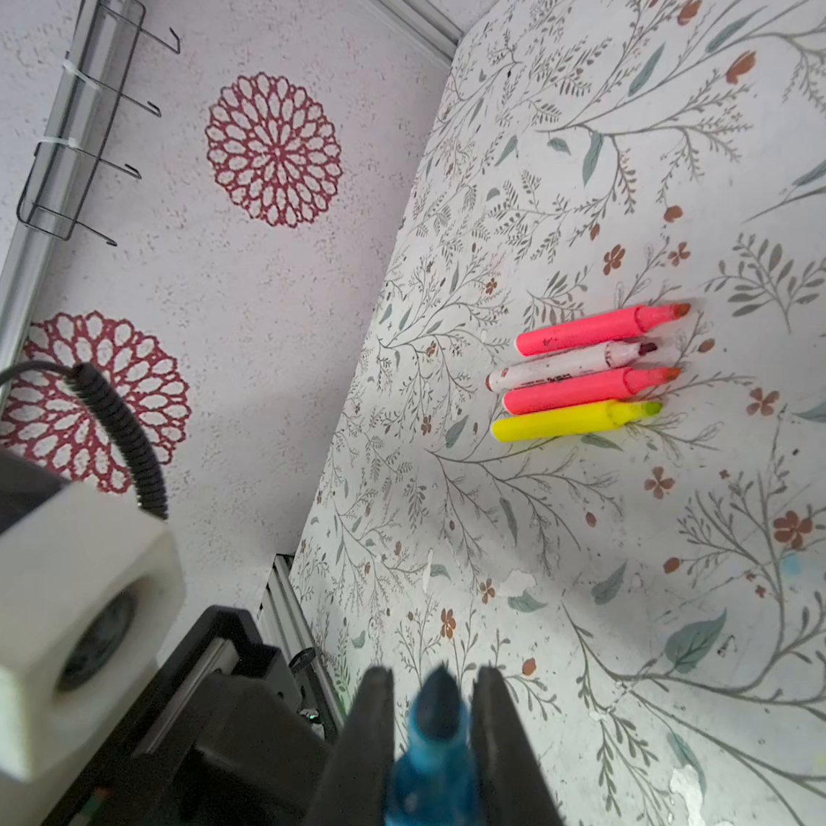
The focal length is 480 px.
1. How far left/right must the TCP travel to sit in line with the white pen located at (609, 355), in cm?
9.7 cm to the right.
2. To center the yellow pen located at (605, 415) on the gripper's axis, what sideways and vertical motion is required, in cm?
9.3 cm to the right / 2.5 cm down.
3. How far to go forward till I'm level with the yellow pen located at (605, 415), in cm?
Roughly 16.6 cm.
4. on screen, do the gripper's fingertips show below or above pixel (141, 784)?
Above.
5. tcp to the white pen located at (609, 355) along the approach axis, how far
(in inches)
Roughly 7.3 in.
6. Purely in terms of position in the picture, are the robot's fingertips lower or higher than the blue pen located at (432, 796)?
Higher.
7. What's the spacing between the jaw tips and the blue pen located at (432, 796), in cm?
Roughly 3.1 cm.
